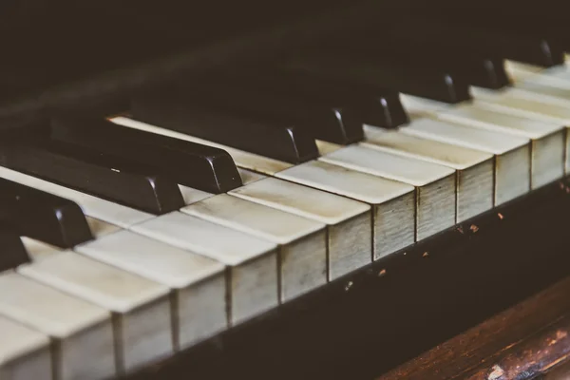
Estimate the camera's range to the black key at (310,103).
61.5 cm.

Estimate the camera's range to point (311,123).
60.2 cm.

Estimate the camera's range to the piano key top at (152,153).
55.9 cm.

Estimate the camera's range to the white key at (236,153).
58.3 cm.

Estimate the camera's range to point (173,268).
47.6 cm.

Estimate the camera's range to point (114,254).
48.7 cm.

